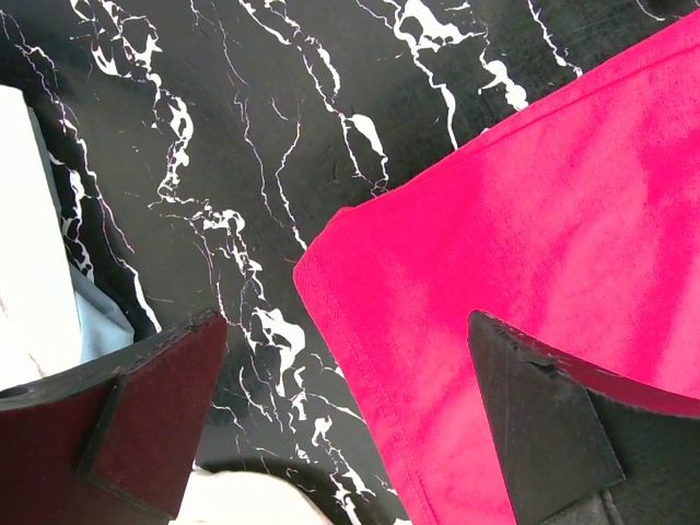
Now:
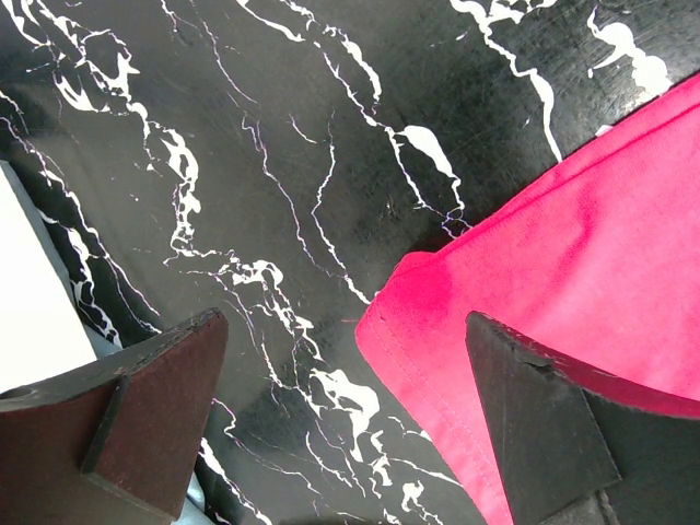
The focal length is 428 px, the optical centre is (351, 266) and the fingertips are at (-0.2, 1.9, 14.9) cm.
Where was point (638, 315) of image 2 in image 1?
[501, 271]
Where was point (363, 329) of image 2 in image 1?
[302, 272]
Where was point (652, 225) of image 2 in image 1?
[511, 200]
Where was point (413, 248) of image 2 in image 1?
[346, 205]
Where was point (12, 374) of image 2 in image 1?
out of view
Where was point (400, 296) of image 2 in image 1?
[333, 245]
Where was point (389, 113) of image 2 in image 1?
[343, 103]
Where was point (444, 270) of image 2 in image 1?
[367, 224]
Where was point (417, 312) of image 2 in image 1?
[345, 260]
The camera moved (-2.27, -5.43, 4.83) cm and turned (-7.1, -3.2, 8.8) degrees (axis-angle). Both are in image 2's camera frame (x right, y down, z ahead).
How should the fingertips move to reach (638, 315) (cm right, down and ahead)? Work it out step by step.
Match in image 1: (501, 271)
Lens distortion: small
With the camera's turn undone = (501, 271) rotated by (7.1, 3.2, -8.8) degrees = (525, 192)
Disparity in y = 192 - 315 = -123 px
Pixels from centre = 192 - 266 = -74 px
Depth = (focal length * move down - pixels from centre * move ahead) / disparity = (428 * (-5.43) - (-74) * 4.83) / (-123) = (-2324.04 - (-357.42)) / (-123) = -1966.62 / (-123) = 16.0 cm
Right of the camera = (x - centre x) * depth / focal length = (638 - 351) * 16.0 / 428 = 10.7 cm
Down from the camera = (y - centre y) * depth / focal length = (315 - 266) * 16.0 / 428 = 1.8 cm
From the fingertips = (right, down, depth) - fingertips = (10.7, 1.8, 16.0) - (-0.2, 1.9, 14.9) = (10.9, -0.1, 1.1) cm
Between the fingers? no
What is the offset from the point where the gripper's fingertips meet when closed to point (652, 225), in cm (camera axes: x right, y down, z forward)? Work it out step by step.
Match in image 1: (511, 200)
Lens distortion: small
With the camera's turn undone = (511, 200) rotated by (7.1, 3.2, -8.8) degrees = (527, 115)
Disparity in x = 527 - 652 = -125 px
Pixels from centre = 527 - 351 = 176 px
Depth = (focal length * move right - pixels from centre * move ahead) / disparity = (428 * (-2.27) - 176 * 4.83) / (-125) = (-971.56 - 850.08) / (-125) = -1821.64 / (-125) = 14.6 cm
Right of the camera = (x - centre x) * depth / focal length = (652 - 351) * 14.6 / 428 = 10.3 cm
Down from the camera = (y - centre y) * depth / focal length = (225 - 266) * 14.6 / 428 = -1.4 cm
From the fingertips = (right, down, depth) - fingertips = (10.3, -1.4, 14.6) - (-0.2, 1.9, 14.9) = (10.5, -3.3, -0.3) cm
Between the fingers? no
